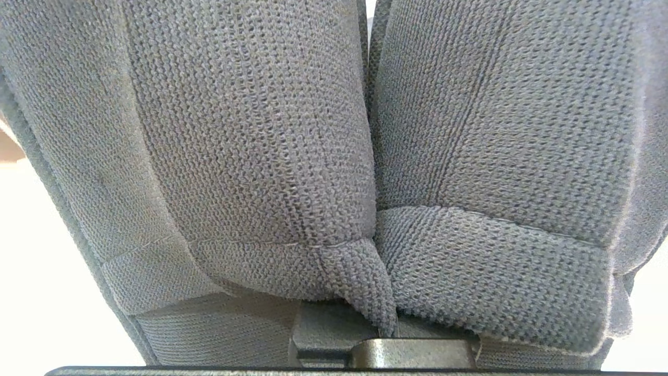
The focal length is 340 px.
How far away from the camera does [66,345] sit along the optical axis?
2.051 ft

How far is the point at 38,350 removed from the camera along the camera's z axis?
63.4 cm

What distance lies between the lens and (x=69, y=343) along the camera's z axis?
63.1cm

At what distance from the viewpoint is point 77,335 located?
25.30 inches

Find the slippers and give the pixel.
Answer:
[334,157]
